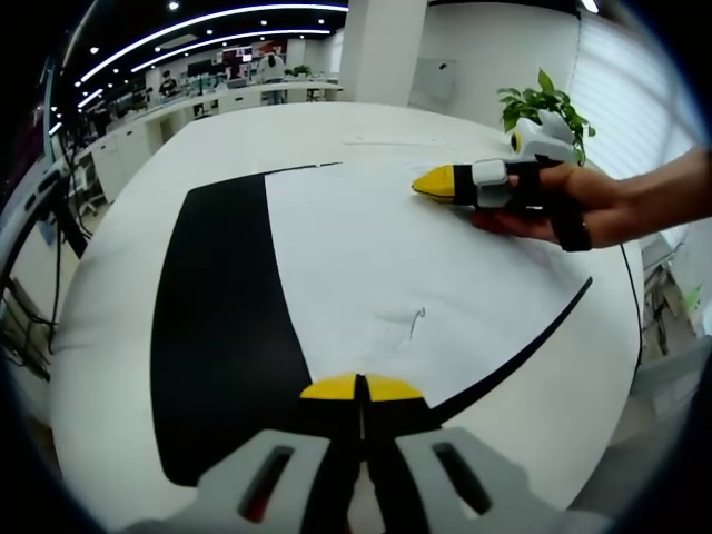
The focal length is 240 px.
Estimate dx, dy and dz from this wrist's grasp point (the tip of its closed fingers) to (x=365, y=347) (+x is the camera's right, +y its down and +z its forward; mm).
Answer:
(0, -11, 18)

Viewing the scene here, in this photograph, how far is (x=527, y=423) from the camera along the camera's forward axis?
0.10 m

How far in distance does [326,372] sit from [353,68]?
2987mm

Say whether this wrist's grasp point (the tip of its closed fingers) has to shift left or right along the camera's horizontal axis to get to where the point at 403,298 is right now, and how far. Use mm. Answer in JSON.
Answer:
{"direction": "right", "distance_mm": 27}

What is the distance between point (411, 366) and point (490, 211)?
0.17 m

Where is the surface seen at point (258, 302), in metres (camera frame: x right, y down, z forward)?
(-0.069, 0.024, 0.150)

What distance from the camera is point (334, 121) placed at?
518 mm

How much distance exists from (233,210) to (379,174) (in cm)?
18.6

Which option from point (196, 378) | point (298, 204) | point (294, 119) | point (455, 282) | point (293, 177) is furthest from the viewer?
point (294, 119)

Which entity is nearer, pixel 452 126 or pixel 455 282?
pixel 455 282

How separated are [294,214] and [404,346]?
0.16m

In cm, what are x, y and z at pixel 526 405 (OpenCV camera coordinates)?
(11.8, 9.7, 11.1)

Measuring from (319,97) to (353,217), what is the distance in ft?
17.20

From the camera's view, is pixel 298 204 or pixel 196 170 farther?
pixel 196 170

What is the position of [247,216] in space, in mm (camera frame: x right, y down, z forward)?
(-111, -50, 212)

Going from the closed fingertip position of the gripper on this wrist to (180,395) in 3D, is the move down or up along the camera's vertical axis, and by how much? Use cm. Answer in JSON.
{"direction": "down", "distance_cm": 2.0}

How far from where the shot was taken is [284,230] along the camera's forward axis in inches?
7.84

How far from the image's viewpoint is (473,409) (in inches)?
4.42

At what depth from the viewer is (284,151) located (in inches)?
13.36

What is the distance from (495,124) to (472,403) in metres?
2.96

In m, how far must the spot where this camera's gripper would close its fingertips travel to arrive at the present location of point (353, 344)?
0.02

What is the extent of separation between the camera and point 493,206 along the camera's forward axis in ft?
0.63

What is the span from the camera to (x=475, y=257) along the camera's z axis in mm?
195

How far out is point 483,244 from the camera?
209 millimetres

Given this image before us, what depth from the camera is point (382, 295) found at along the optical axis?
6.33 inches

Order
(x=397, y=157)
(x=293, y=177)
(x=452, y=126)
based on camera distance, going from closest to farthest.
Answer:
(x=293, y=177) → (x=397, y=157) → (x=452, y=126)

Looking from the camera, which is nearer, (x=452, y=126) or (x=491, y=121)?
(x=452, y=126)
